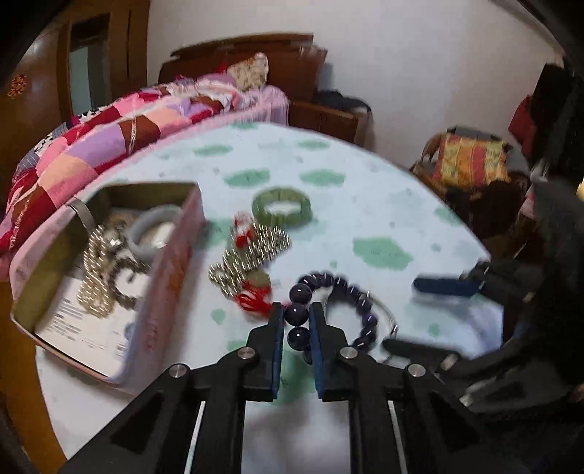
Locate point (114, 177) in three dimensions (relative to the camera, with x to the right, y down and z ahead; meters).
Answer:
(-0.312, -0.128, 0.280)

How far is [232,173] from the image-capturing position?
1.007 ft

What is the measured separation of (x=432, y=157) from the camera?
1.035 metres

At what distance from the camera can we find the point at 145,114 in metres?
0.739

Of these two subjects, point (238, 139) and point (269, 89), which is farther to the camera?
point (269, 89)

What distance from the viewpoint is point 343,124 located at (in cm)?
134.8

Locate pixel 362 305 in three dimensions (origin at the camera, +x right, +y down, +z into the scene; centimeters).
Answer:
(5.3, 4.2, 16.6)

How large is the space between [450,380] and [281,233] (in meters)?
0.192

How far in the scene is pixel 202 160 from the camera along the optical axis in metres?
0.327

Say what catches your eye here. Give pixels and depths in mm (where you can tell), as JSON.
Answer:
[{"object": "pale bangle", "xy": [153, 228]}, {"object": "pink tin", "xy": [166, 277], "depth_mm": 145}]

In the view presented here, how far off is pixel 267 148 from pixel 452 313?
0.370 meters

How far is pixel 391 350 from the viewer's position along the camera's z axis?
12.7 cm

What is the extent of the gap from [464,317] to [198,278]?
25.9 cm

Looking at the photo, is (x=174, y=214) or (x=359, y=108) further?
(x=359, y=108)

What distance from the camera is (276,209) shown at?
25.9cm

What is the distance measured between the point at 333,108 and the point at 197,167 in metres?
1.454

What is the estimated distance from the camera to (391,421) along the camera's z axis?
45 mm
